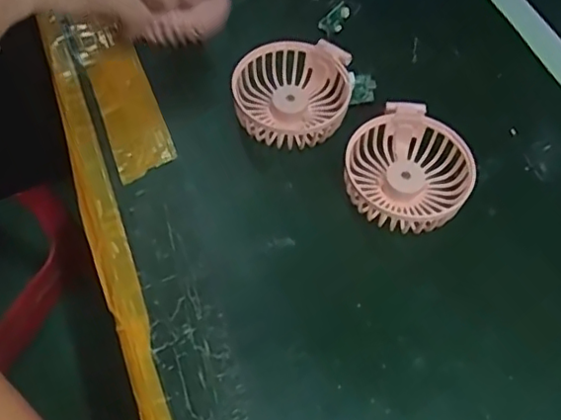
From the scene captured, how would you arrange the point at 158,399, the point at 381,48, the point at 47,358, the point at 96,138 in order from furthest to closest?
the point at 47,358, the point at 381,48, the point at 96,138, the point at 158,399

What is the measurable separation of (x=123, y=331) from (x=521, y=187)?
304 mm

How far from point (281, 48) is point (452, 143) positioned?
0.500 feet

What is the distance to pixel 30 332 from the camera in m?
0.995

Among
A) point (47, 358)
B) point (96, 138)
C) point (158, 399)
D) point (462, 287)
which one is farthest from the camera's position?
point (47, 358)

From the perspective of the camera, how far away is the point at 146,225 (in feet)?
1.424

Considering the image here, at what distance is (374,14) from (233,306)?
0.309 meters

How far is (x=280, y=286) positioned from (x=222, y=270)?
0.041 m

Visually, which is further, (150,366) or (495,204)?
(495,204)

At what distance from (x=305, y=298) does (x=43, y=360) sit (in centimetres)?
74.8

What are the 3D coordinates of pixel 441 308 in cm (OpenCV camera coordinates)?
(10.7, 6.5, 40.8)

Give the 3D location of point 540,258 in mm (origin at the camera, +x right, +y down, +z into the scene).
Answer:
(183, 34, 434)

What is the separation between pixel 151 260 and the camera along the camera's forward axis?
0.419 meters

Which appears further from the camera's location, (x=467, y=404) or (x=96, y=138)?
(x=96, y=138)

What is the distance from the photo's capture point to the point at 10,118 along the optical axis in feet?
2.017

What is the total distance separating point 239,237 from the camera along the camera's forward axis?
43.3 centimetres

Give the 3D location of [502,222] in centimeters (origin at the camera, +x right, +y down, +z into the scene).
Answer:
(16.0, 0.9, 44.5)

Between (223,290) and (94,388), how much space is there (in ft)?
2.394

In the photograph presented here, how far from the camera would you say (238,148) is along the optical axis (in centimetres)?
47.3

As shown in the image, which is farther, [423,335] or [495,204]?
[495,204]

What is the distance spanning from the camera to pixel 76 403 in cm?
102.6

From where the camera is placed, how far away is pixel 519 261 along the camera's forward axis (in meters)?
0.432

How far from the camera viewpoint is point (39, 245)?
47.96 inches
